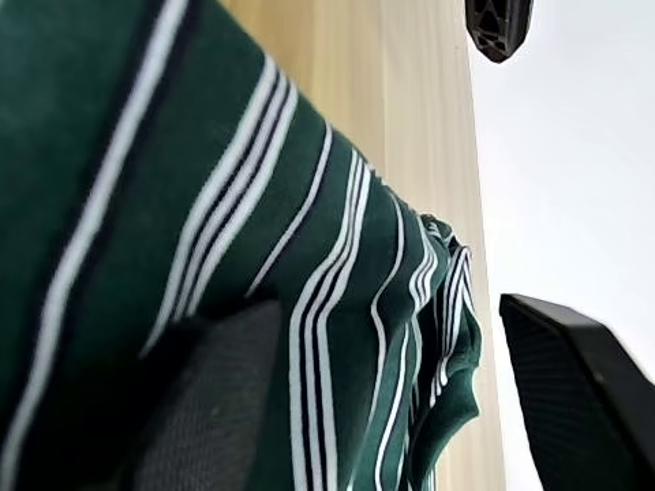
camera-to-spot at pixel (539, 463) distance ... 7.5 centimetres
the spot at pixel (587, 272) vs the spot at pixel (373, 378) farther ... The spot at pixel (587, 272)
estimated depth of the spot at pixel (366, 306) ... 13.2 centimetres
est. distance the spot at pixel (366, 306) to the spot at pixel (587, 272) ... 53.2 centimetres
